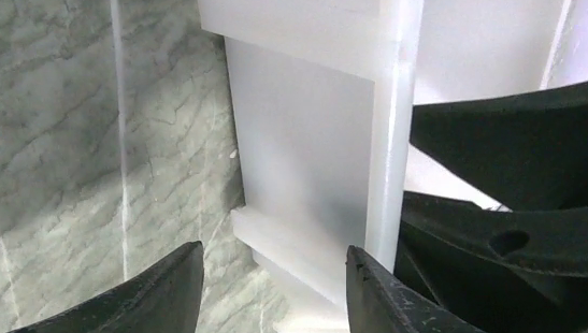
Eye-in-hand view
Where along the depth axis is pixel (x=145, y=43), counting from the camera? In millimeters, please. 150 millimeters
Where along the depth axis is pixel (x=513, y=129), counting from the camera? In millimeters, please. 168 millimeters
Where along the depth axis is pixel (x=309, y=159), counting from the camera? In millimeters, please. 158 millimeters
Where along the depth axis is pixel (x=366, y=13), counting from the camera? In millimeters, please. 114 millimeters
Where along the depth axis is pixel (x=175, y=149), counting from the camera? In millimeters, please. 173 millimeters
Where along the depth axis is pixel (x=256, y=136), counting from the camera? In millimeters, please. 179 millimeters
